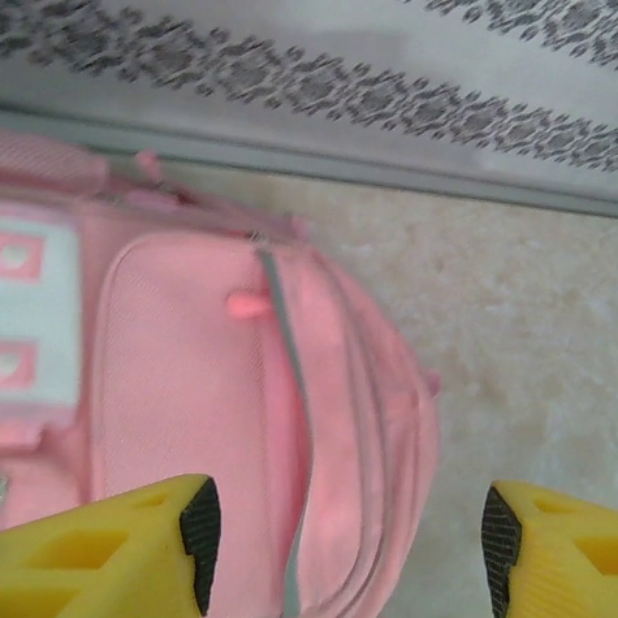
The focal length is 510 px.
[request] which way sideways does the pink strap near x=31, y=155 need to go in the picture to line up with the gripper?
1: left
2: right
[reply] 2
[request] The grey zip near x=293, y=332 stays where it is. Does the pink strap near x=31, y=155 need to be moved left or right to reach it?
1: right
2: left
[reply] 1
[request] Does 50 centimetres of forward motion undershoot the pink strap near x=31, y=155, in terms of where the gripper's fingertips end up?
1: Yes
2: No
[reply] 2
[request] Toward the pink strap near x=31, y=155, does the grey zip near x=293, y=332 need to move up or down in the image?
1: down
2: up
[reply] 2
